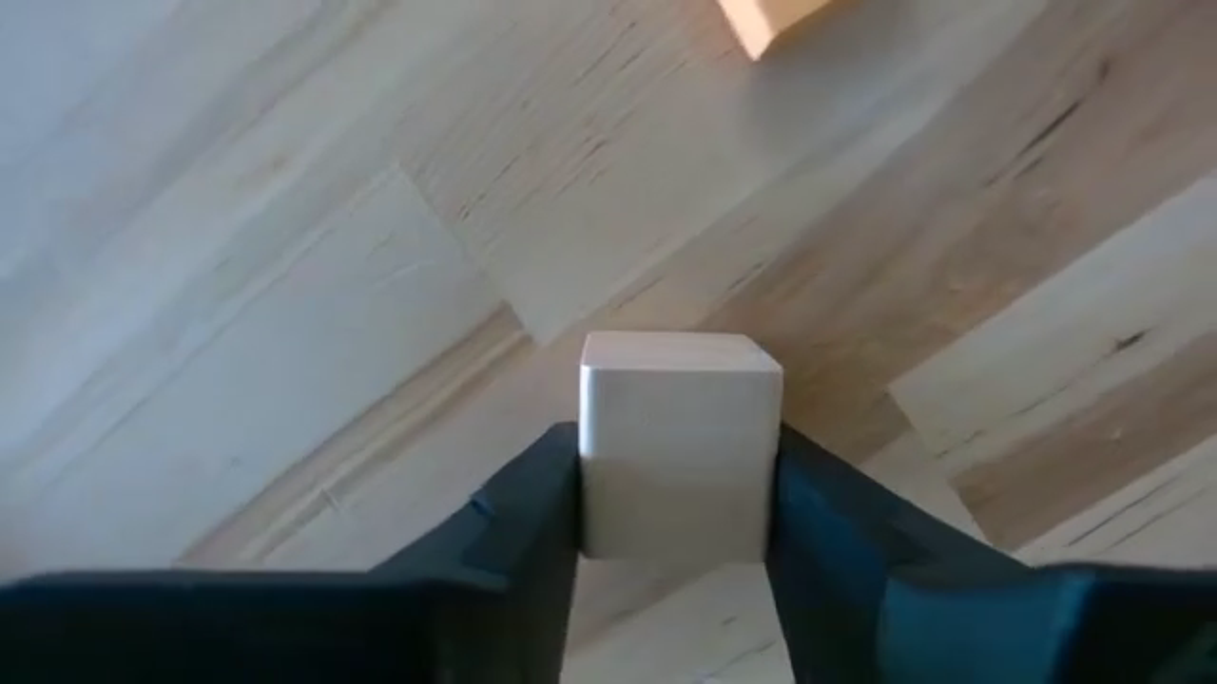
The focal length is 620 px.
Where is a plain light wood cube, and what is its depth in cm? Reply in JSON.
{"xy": [679, 447], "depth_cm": 8.8}
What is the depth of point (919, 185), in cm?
10.9
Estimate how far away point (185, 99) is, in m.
0.109
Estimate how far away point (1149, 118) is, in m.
0.106
